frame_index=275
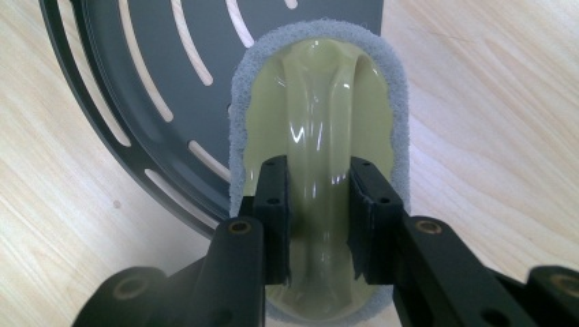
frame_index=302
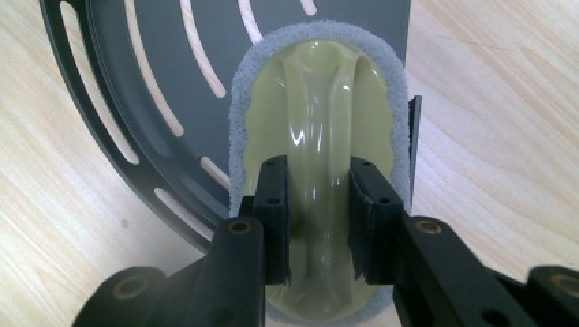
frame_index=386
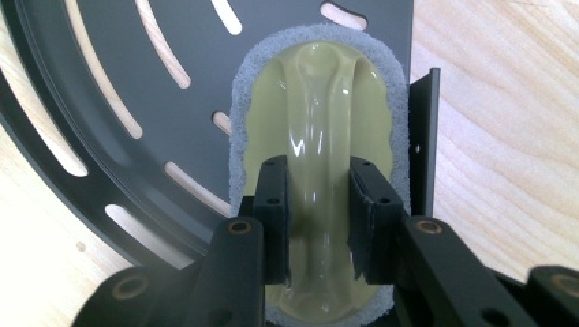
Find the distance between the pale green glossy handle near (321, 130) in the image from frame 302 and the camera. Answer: 9.1 centimetres
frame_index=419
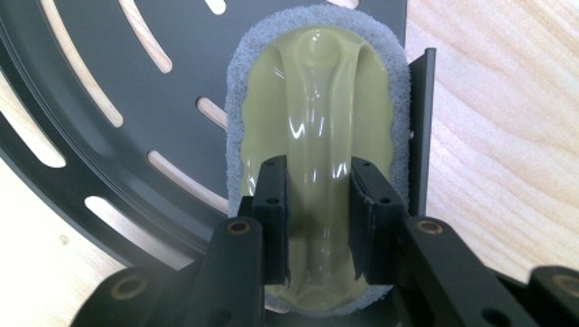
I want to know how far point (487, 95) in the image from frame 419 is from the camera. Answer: 14.4 centimetres
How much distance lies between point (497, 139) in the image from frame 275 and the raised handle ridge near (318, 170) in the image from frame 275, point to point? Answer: 17.5 centimetres
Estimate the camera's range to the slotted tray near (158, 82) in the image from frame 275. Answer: 22.0 centimetres
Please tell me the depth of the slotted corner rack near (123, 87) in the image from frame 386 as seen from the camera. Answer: 16.7 centimetres
